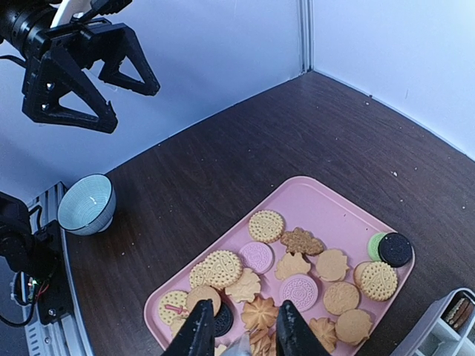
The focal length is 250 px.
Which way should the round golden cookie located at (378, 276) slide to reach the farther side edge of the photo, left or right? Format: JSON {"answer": "left"}
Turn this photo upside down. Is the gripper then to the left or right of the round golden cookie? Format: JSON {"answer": "right"}
